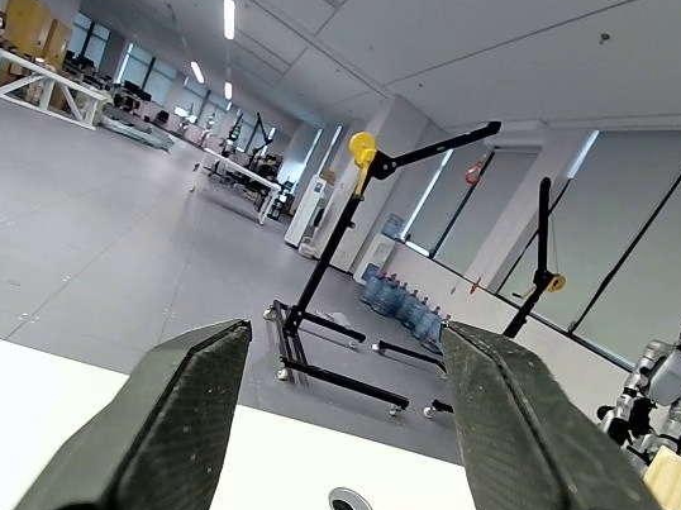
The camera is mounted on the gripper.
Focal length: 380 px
The straight-line distance between the round insert at (343, 509) and the spot at pixel (248, 438) is 5.1 inches.
A straight line from the spot at pixel (637, 404) to the spot at pixel (281, 467) would be 81.4 inches long.
The camera sees the spot at pixel (637, 404) at a depth of 68.5 inches.
Measured point to point, the spot at pixel (286, 489) and the spot at pixel (448, 342) are 14.4 inches apart.
The direct distance between the spot at pixel (234, 391) and the spot at pixel (679, 344) works out to 91.9 inches.
In the comparison between the spot at pixel (679, 344) and the round insert at (343, 509), the closer to the camera is the round insert at (343, 509).
